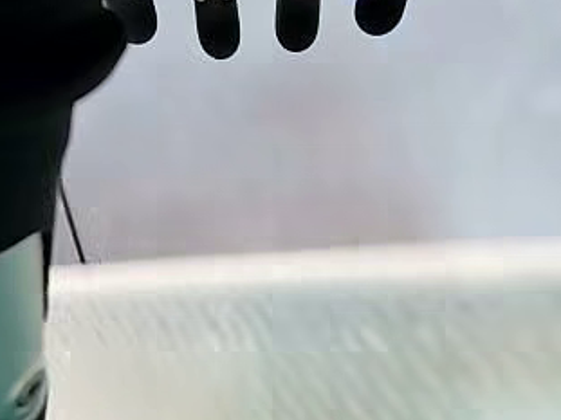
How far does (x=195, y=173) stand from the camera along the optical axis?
534 millimetres

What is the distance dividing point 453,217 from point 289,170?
143mm

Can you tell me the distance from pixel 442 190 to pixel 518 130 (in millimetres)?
73

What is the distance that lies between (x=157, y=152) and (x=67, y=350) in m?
0.240

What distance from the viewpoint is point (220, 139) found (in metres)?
0.519

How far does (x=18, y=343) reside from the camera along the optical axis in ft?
0.231

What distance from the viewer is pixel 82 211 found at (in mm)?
580

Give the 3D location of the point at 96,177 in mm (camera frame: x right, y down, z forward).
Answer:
(-187, -33, 565)

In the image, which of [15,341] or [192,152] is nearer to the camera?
[15,341]

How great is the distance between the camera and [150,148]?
0.541m

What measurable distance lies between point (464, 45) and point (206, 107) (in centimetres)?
22.5

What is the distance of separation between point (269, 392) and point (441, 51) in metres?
0.299

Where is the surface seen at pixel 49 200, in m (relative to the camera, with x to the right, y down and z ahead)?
(-0.029, -0.001, 0.069)

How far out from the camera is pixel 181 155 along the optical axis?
533 mm

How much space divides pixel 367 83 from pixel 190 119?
0.165 m

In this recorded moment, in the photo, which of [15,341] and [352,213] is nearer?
[15,341]

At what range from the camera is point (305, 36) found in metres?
0.167

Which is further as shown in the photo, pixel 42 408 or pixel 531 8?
pixel 531 8

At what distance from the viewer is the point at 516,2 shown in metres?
0.430

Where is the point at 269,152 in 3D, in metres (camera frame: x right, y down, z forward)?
(-0.010, -0.052, 0.509)

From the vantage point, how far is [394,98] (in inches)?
18.47
